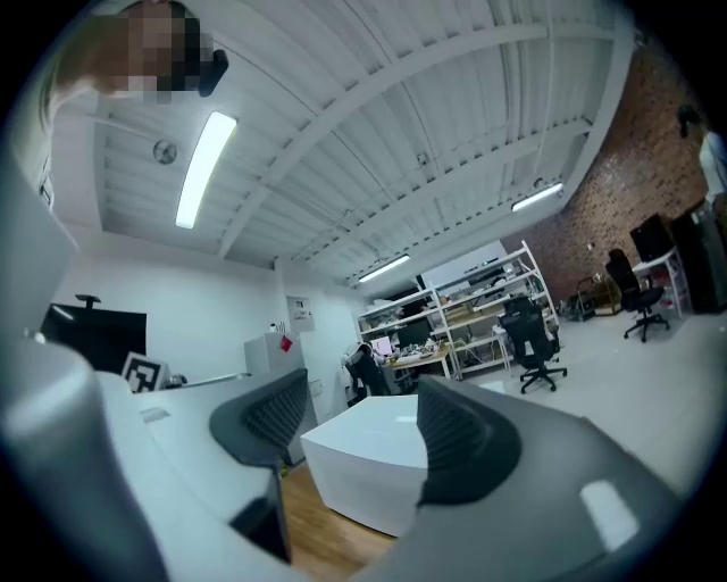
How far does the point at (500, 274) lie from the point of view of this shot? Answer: Close to 9.4 ft.
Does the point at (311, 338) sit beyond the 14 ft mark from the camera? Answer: no
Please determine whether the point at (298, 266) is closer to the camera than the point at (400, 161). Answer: no
